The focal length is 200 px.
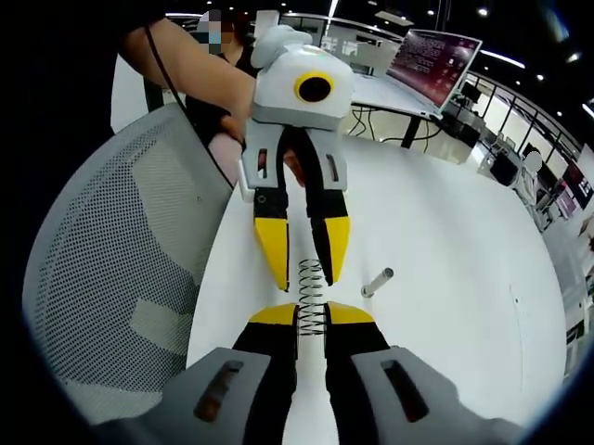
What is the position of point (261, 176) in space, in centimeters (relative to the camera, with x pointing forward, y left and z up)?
(13.7, 3.1, 3.2)

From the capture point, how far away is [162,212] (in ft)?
0.61

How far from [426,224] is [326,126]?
270 millimetres

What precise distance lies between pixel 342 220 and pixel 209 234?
19.9cm

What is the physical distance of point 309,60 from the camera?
0.10 meters

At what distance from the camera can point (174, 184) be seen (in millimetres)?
203

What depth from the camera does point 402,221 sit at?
0.31m

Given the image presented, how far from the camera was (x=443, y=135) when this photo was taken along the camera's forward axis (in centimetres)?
328.7

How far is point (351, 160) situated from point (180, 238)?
360 millimetres

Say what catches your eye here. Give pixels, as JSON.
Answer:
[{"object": "spring", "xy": [311, 283]}]

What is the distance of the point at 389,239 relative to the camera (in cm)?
27.7

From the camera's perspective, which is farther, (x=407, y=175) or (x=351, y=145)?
(x=351, y=145)

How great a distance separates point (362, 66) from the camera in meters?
3.82

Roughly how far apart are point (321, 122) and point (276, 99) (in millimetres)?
44

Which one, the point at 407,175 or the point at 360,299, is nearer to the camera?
the point at 360,299

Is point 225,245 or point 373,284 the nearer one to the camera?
point 373,284

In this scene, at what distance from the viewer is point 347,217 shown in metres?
0.15

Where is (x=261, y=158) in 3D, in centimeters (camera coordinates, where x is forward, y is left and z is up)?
(13.9, 3.2, 4.6)
